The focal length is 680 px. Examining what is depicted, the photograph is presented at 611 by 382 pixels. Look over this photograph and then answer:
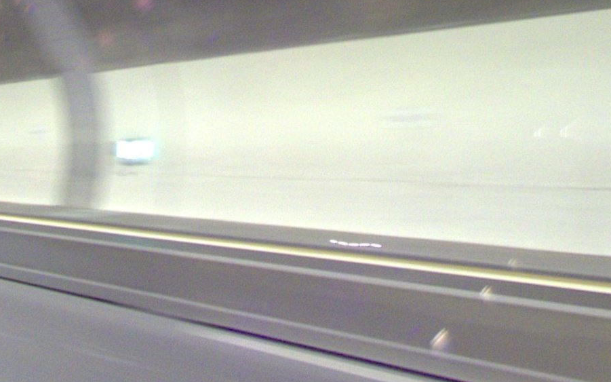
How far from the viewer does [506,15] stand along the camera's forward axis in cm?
919

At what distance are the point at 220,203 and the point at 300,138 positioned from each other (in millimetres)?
2078

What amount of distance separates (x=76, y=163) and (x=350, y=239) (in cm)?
828

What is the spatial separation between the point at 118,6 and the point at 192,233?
504 cm

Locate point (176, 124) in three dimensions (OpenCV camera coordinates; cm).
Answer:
(-258, -129, 1330)

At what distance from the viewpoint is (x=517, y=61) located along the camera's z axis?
9352mm

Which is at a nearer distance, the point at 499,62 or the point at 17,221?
the point at 499,62

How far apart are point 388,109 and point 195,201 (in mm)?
4320

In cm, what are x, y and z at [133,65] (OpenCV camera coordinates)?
(-355, -252, 1358)

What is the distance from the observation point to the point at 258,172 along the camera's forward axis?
12092 millimetres

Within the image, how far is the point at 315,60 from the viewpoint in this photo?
1110cm

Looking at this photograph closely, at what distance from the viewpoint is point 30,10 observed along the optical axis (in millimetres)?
14368

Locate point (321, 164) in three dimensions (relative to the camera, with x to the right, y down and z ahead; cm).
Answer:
(26, -43, 1134)

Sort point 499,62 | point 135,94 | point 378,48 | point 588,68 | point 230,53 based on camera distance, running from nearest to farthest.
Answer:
point 588,68
point 499,62
point 378,48
point 230,53
point 135,94

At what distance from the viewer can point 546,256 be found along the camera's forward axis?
8.49 meters

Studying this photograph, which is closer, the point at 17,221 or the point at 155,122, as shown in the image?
the point at 17,221

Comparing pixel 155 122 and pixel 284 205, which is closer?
pixel 284 205

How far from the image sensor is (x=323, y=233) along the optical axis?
1047cm

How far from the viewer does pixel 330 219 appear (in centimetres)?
1107

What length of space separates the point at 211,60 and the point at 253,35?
118 centimetres

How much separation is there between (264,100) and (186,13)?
2.18 meters

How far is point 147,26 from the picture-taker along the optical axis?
12.9 metres

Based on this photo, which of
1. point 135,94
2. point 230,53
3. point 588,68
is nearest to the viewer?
point 588,68
